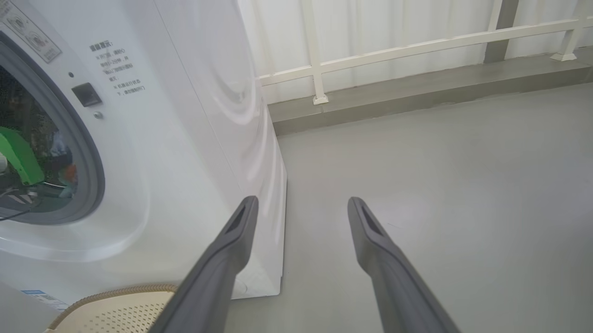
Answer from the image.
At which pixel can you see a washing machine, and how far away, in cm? <185, 138>, 25 cm
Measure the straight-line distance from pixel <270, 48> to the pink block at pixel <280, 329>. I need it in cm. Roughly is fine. No pink block in this image
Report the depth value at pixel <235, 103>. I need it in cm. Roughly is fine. 40
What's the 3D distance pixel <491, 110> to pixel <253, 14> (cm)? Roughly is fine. 109
